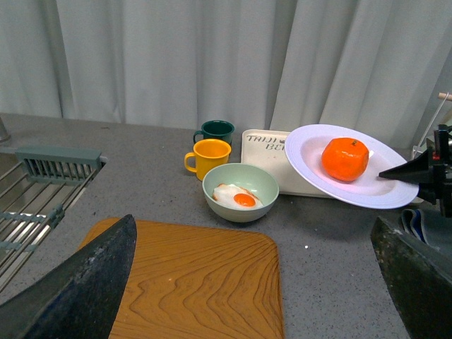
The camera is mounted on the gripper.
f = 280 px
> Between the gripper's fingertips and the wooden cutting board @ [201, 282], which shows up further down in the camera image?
the wooden cutting board @ [201, 282]
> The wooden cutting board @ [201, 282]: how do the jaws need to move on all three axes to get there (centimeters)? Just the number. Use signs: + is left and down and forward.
[+4.2, +24.8, +17.6]
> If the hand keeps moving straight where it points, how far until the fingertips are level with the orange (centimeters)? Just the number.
32.3
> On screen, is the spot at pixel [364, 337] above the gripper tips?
no
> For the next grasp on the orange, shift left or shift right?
right
